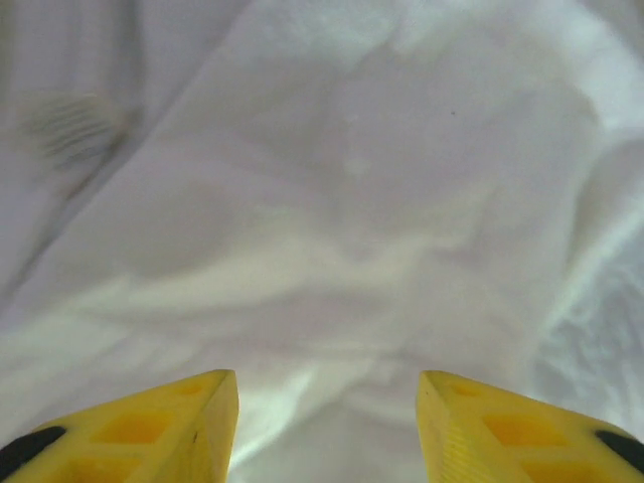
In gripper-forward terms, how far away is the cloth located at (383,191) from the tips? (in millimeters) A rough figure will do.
71 millimetres
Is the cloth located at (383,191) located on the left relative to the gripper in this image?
Nope
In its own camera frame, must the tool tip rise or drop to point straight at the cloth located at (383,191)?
Up
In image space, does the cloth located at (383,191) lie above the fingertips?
Yep
